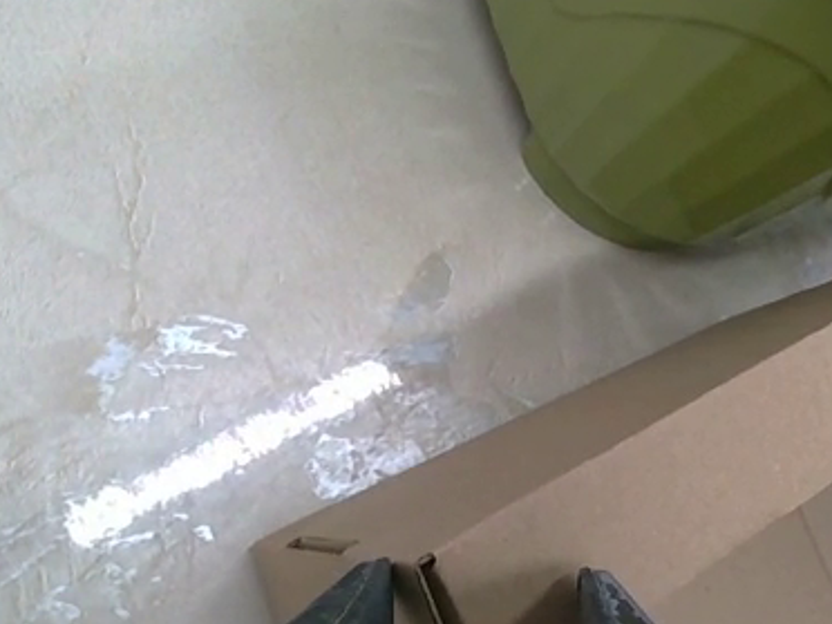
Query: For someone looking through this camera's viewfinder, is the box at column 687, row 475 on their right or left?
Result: right
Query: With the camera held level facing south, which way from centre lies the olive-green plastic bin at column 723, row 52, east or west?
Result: west
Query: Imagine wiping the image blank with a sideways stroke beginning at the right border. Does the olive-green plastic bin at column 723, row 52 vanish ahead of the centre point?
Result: yes
